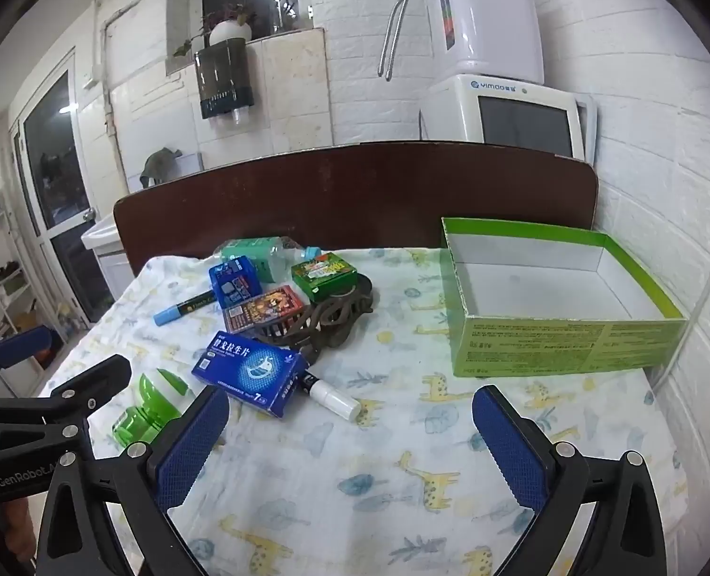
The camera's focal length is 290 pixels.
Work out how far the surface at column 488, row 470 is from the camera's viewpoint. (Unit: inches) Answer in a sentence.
The distance from the camera to the surface at column 488, row 470 is 6.1 in.
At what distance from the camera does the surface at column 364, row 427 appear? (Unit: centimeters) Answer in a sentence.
The camera is separated from the surface at column 364, row 427 by 19.8 cm.
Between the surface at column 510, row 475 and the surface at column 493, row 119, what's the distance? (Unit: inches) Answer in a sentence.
The direct distance between the surface at column 510, row 475 and the surface at column 493, row 119 works out to 16.5 in.
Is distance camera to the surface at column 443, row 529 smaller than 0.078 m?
no
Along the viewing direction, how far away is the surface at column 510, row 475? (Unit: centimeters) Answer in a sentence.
The z-distance from the camera to the surface at column 510, row 475 is 6.6 cm.
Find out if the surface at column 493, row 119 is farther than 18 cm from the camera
yes
